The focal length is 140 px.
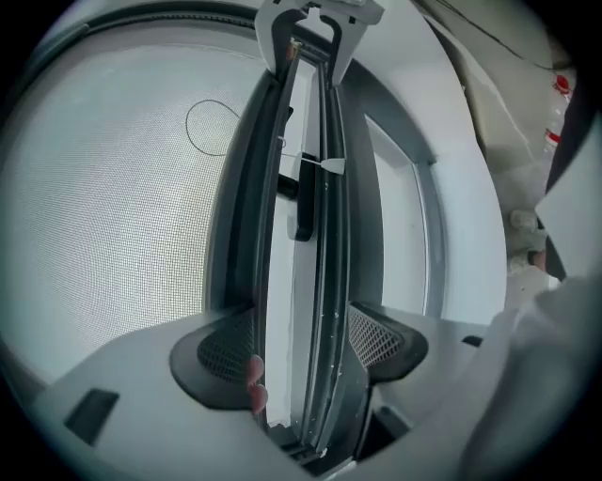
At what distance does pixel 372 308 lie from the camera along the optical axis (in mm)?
84

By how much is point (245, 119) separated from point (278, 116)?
3.7cm

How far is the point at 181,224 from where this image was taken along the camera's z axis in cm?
12.5

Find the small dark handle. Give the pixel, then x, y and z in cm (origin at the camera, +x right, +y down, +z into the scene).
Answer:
(301,211), at (0.0, -2.9, 15.4)

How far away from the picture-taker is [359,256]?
0.438 ft

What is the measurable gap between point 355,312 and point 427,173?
2.637ft

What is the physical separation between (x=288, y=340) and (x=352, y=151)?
0.260 meters

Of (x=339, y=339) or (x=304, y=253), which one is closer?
(x=339, y=339)

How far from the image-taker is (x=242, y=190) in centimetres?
10.8

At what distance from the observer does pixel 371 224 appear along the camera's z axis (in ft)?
0.527

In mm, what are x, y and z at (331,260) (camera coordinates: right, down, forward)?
(30, 23, 139)

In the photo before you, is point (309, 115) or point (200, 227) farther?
point (309, 115)

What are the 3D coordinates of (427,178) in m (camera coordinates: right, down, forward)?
(0.607, -0.292, 0.522)

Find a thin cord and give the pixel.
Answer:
(212, 127)

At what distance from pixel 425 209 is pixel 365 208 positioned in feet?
2.089

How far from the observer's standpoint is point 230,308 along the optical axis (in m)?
0.093

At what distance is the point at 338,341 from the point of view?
12.0cm

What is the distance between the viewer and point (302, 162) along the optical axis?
16.5 centimetres

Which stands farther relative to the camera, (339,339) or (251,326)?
(339,339)
